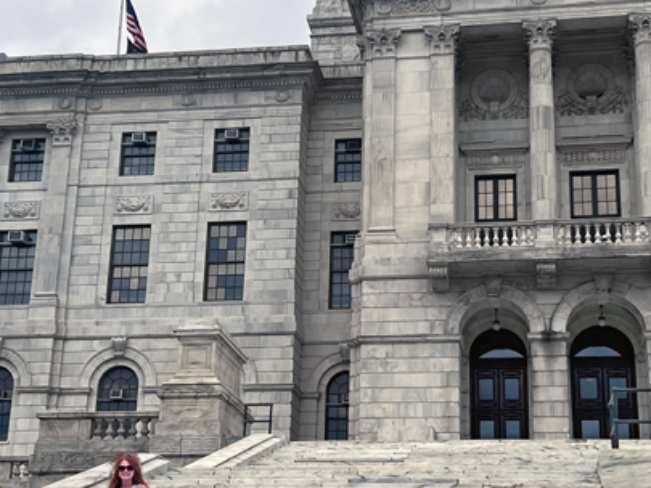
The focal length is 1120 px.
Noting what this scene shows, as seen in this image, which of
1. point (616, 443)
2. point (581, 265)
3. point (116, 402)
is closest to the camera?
point (616, 443)

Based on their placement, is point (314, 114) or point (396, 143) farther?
point (314, 114)

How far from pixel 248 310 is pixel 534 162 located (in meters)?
10.4

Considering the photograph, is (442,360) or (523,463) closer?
(523,463)

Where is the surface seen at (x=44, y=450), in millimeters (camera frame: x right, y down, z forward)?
(-5619, 4127, 22341)

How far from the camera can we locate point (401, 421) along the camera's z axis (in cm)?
2888

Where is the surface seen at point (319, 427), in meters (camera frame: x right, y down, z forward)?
(-0.20, 5.75, 34.77)

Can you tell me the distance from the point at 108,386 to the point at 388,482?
65.7 feet

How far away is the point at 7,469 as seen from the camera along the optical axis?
82.3 feet

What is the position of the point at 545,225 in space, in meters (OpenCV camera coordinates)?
(5.83, -0.49, 29.47)

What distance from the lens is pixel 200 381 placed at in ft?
72.7

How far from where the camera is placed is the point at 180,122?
3843 centimetres

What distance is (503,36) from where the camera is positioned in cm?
3318

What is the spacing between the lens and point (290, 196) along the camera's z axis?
36654mm

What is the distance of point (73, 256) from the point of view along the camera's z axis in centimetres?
3712

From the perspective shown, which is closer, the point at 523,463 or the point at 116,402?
the point at 523,463

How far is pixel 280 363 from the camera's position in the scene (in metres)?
34.6

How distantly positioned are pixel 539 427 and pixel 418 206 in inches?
272

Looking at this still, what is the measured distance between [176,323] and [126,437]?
12.0m

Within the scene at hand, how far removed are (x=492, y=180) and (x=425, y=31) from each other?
4845 millimetres

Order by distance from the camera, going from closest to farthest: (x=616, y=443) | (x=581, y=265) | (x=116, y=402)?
(x=616, y=443) → (x=581, y=265) → (x=116, y=402)

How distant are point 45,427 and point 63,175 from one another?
16785 millimetres

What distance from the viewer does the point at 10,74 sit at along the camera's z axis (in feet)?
127
